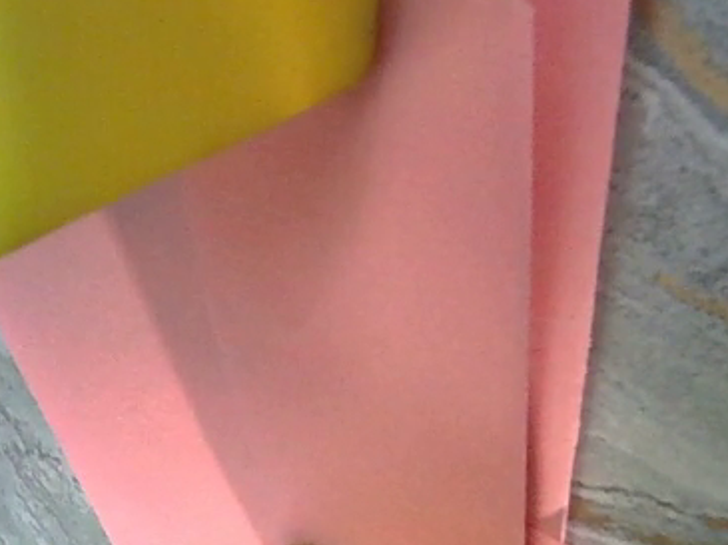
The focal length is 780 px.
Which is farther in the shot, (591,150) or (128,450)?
(128,450)

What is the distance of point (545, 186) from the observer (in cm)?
6.6

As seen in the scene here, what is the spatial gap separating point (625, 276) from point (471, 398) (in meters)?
0.018

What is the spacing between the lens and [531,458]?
7.2 centimetres

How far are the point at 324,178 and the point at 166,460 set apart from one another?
50 mm

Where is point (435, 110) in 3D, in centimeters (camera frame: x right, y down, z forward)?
(0.6, -1.4, 7.0)

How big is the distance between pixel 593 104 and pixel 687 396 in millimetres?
24

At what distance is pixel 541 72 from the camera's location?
65 mm

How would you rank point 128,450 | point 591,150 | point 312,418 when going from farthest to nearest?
1. point 128,450
2. point 312,418
3. point 591,150

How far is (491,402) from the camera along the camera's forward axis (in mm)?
73

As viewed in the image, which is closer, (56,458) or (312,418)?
(312,418)

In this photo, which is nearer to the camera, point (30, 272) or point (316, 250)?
point (316, 250)

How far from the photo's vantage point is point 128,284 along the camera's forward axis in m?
0.103

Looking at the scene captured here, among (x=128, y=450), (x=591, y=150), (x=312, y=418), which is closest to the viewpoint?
(x=591, y=150)

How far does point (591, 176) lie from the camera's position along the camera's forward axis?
6.4cm

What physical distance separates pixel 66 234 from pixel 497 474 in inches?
2.76

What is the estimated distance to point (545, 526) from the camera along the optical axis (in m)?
0.072

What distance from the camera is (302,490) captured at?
0.295ft

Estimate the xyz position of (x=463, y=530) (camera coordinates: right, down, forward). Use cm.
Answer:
(1.0, 2.5, 7.7)

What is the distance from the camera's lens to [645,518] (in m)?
0.067

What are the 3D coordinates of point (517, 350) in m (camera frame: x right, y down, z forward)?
(0.013, 0.007, 0.071)

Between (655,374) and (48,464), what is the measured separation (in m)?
0.101
